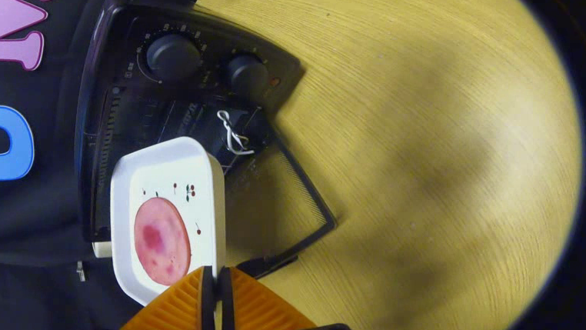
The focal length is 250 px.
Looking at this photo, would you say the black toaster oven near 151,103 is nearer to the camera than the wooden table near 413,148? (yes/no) Yes.
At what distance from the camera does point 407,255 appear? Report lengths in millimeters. 199mm.
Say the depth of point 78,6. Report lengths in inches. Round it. 11in.
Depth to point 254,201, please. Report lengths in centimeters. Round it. 31cm.
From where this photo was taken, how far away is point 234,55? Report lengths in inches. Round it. 7in.
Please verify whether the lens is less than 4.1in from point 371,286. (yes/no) No.
